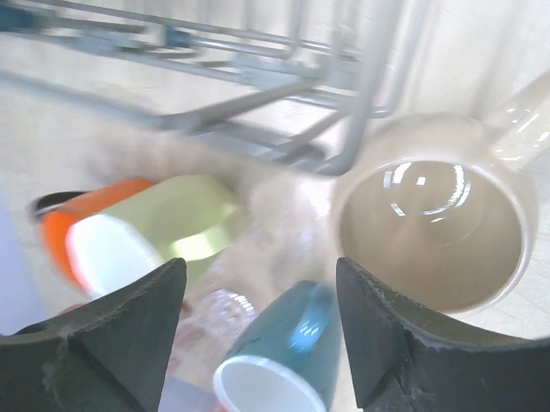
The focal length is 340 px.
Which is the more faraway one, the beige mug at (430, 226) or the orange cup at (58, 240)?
the orange cup
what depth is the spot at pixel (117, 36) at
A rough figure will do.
178 mm
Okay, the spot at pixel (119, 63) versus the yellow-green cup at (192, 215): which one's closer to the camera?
the yellow-green cup at (192, 215)
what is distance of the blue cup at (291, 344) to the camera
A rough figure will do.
221 mm
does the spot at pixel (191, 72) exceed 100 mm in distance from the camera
yes
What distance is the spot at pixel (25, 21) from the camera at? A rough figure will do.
162 mm
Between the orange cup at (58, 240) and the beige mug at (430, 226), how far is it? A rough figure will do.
301 mm
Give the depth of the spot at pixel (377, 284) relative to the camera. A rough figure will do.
107 mm
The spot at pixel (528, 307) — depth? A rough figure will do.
235 mm
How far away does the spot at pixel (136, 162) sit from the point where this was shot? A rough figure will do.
326 mm
